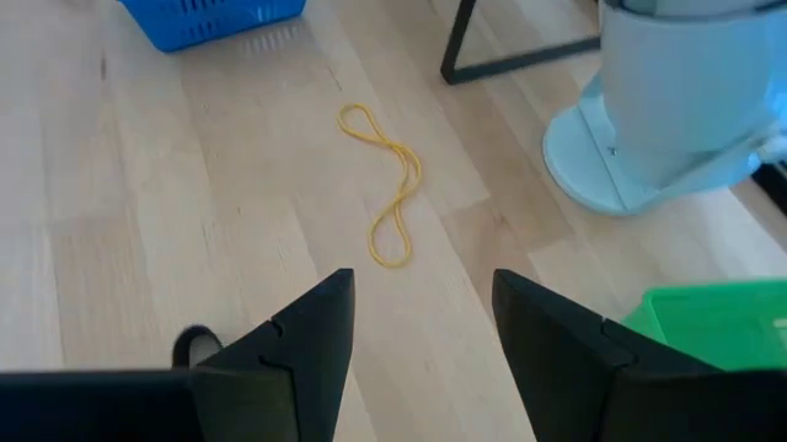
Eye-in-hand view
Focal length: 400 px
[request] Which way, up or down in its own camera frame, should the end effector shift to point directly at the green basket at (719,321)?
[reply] Down.
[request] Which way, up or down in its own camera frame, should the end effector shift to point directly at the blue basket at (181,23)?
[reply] Up.
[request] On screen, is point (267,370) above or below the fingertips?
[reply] Below.
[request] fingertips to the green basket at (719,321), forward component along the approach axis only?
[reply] 128 mm.
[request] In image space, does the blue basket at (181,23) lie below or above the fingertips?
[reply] Above.
